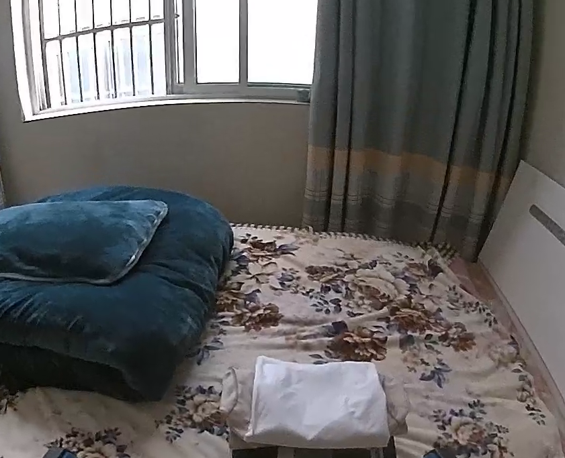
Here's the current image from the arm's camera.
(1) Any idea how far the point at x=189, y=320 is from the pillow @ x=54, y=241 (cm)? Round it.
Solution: 44 centimeters
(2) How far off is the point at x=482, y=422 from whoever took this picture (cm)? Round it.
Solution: 75 centimeters
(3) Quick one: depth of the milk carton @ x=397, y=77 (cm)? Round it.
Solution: not found
